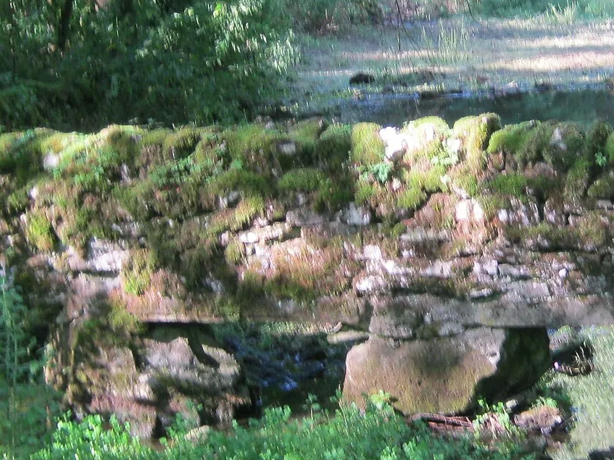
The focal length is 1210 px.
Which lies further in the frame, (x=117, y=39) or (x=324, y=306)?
(x=117, y=39)

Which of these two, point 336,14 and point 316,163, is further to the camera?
point 336,14

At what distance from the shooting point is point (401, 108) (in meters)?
11.8

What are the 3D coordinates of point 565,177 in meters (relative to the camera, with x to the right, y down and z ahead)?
(1.10, -0.22, 5.09)

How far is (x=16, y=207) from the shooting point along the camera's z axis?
5.85 metres

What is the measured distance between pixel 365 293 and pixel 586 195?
1.08 meters

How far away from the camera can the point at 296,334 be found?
7126 millimetres

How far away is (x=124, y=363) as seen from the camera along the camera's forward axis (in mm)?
5773

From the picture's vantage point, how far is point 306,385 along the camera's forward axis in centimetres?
637

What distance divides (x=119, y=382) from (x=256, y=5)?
233 inches

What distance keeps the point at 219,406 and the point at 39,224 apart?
1.19m

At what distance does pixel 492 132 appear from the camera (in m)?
5.21

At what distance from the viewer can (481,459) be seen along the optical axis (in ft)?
16.6

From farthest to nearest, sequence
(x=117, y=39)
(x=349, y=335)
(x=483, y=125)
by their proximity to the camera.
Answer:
1. (x=117, y=39)
2. (x=349, y=335)
3. (x=483, y=125)

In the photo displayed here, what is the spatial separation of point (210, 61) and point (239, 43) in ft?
1.34

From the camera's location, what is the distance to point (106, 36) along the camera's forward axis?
33.0 feet

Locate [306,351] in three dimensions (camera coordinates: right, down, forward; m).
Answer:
(0.00, 0.68, 6.88)

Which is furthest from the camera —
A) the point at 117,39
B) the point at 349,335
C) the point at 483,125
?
the point at 117,39

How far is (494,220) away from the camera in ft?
16.9

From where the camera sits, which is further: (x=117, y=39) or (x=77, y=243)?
(x=117, y=39)

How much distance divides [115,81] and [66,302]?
14.2 feet

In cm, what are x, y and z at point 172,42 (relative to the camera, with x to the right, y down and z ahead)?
(-112, -158, 1029)

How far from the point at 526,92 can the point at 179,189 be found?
24.4ft
